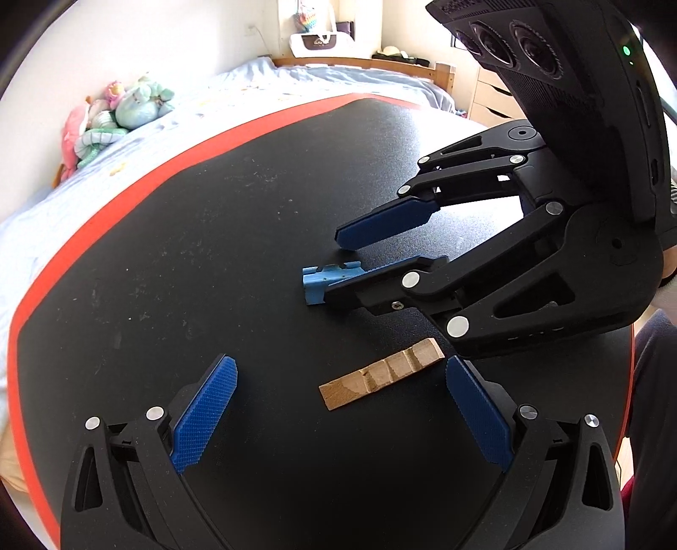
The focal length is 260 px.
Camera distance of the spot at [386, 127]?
It's 28.1 cm away.
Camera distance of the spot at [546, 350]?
It's 11.6 cm away.
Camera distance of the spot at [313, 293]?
It's 13.4 cm away.
